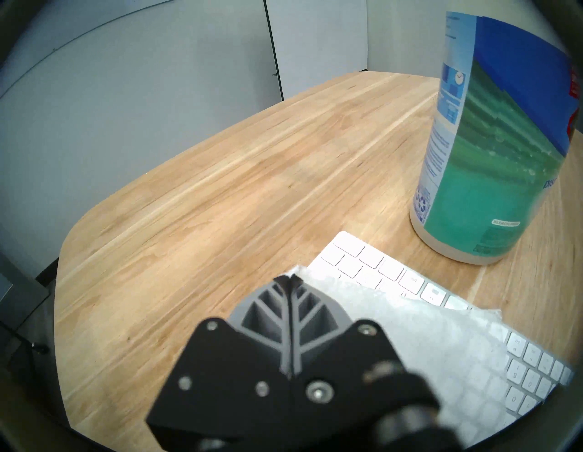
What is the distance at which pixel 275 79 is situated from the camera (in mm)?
1801

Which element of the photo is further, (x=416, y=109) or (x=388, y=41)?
(x=388, y=41)

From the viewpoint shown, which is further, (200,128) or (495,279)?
(200,128)

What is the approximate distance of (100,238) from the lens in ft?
0.951

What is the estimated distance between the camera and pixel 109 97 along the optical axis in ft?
3.626

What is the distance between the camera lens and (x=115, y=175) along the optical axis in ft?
4.399

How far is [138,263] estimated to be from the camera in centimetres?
24.5

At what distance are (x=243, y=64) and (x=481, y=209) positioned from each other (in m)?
1.906

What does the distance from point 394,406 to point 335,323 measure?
0.035 m

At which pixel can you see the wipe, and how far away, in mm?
(426, 347), 137 mm

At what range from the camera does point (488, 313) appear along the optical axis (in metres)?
0.139

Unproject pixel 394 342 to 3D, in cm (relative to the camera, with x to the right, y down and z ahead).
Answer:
(7.5, 8.5, 14.4)

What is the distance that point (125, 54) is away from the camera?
1.039 metres

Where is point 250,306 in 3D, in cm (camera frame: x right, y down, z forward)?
(-1.4, 3.3, 8.2)

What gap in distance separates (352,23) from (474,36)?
2.402 m

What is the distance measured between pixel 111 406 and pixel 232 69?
1910 mm

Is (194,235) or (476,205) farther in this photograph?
(194,235)

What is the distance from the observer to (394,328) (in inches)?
5.91
